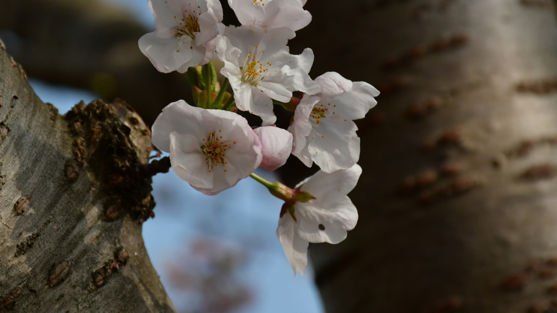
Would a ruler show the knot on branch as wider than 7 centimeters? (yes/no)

no

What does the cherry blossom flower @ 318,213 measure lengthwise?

3.5 centimeters

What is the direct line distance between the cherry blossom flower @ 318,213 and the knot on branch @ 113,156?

6.5 centimeters

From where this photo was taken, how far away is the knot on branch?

22.1 centimeters

